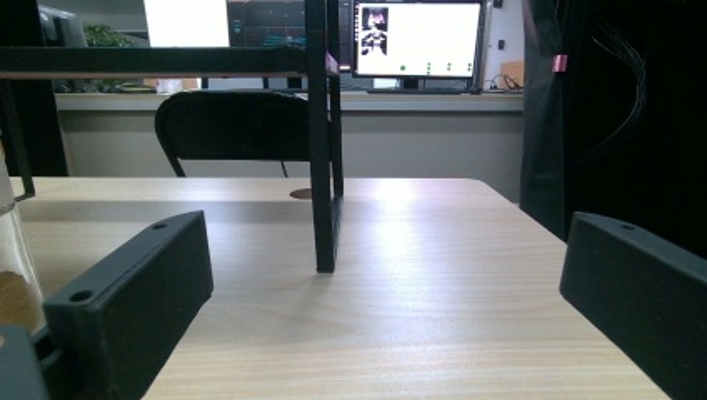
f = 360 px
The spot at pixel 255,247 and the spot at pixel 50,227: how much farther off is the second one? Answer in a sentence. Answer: The distance from the camera to the spot at pixel 50,227 minus the distance to the spot at pixel 255,247 comes out to 4.8 centimetres.
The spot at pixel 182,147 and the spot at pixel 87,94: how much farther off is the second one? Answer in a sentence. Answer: The distance from the camera to the spot at pixel 87,94 minus the distance to the spot at pixel 182,147 comes out to 57.7 centimetres.
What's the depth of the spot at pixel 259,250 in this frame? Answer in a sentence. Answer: The distance from the camera to the spot at pixel 259,250 is 26.6 centimetres.
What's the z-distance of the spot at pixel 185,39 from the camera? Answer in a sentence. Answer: The camera depth at the spot at pixel 185,39 is 352.3 centimetres.
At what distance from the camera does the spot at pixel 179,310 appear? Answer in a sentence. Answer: The camera depth at the spot at pixel 179,310 is 7.9 centimetres.
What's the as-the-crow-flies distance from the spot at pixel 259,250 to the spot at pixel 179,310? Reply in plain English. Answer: Straight-line distance, the spot at pixel 259,250 to the spot at pixel 179,310: 19.0 centimetres.
